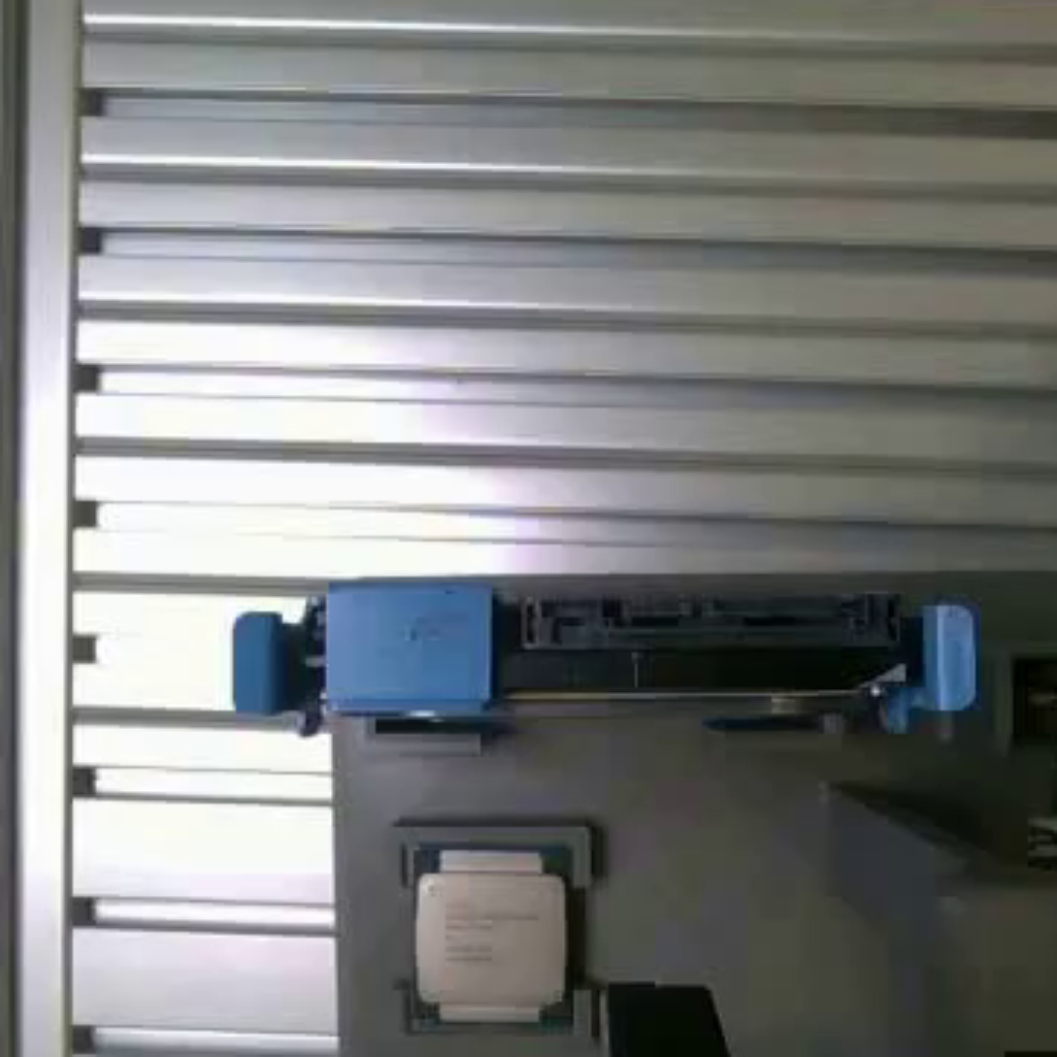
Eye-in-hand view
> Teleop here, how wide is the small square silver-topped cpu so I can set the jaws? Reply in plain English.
The real width of the small square silver-topped cpu is roughly 1.6 inches.
